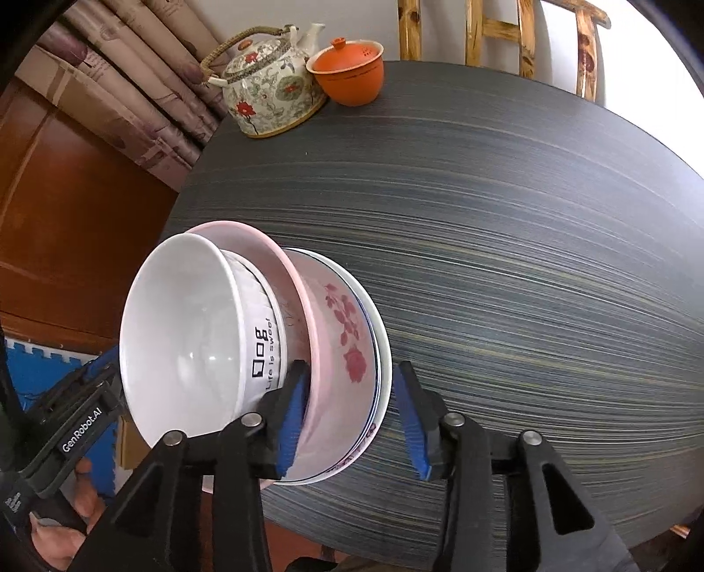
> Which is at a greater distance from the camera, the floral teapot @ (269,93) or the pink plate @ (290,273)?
I think the floral teapot.
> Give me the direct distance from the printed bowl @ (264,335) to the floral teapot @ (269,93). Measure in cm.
About 27.6 centimetres apart.
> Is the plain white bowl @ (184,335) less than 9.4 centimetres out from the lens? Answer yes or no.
no
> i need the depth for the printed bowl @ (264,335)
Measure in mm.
Its depth is about 99 millimetres.
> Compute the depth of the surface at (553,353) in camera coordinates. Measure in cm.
Depth: 15.9 centimetres.
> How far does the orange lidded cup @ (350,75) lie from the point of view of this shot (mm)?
Around 205 millimetres.
